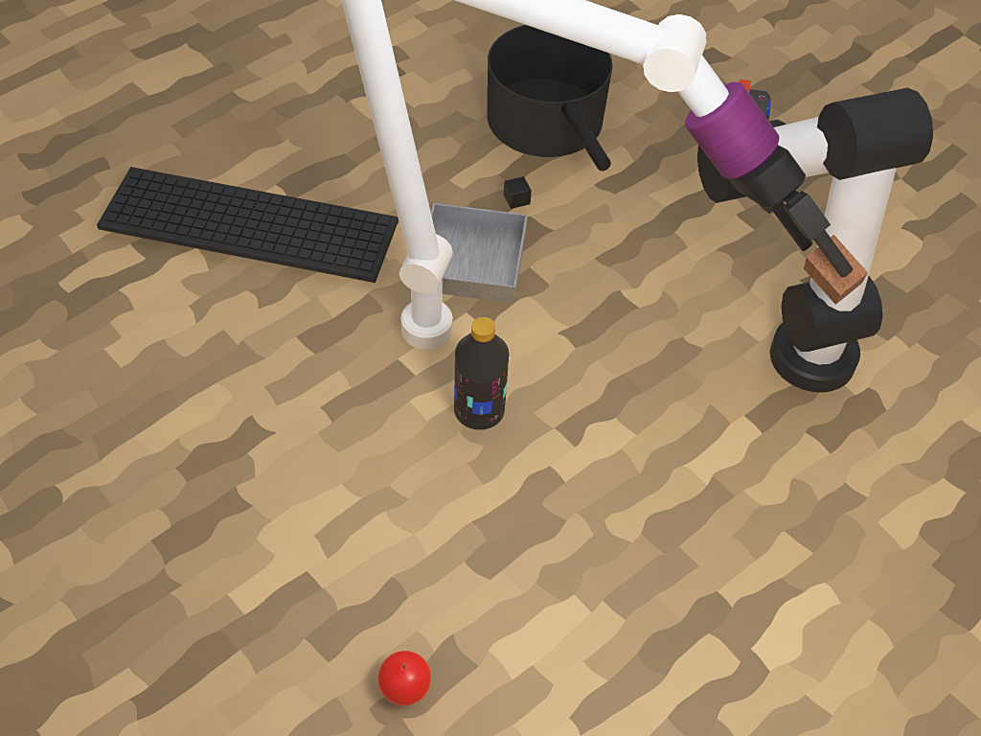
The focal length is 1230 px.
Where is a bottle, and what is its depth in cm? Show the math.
Pixel: (481, 377)
Opposite edges: (455, 372), (507, 374)
Apparent size = √((507 − 455)² + (374 − 372)²) = 52 px
Real size ≈ 6.7 cm
Distance = focal length × real size / apparent size = 1230 × 6.7 / 52 = 158.5 cm
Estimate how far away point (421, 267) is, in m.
1.608
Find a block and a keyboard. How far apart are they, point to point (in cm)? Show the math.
Block: pixel (831, 275), depth ≈ 138.7 cm
Keyboard: pixel (250, 223), depth ≈ 185.3 cm
Offset in the image plane ≈ 75.6 cm
Depth offset = 185.3 − 138.7 = 46.6 cm
Distance = √(offset in the image plane² + depth offset²) = √(75.6² + 46.6²) = 88.8 cm
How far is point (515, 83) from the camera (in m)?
2.091
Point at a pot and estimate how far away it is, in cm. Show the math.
Pixel: (548, 80)
Opposite edges: (488, 96), (607, 99)
Apparent size = √((607 − 488)² + (99 − 96)²) = 119 px
Real size ≈ 18.8 cm
Distance = focal length × real size / apparent size = 1230 × 18.8 / 119 = 194.3 cm
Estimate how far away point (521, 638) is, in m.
1.476
